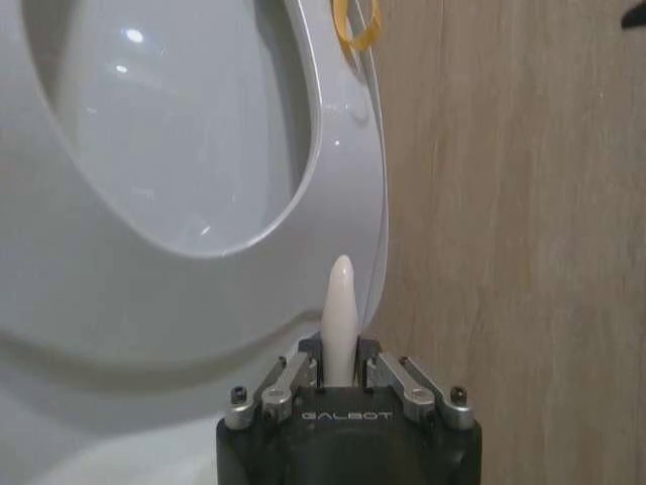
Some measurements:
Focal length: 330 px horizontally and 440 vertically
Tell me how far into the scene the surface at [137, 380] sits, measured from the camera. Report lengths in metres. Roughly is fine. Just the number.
0.23
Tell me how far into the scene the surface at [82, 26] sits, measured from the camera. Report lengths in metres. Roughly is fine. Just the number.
0.25
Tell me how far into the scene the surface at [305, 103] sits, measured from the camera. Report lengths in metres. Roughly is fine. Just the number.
0.33
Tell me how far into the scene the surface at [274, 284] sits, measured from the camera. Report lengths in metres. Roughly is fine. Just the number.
0.26
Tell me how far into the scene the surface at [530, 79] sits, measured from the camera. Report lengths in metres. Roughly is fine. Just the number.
0.52
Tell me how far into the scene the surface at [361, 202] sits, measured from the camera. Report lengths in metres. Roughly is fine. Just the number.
0.32
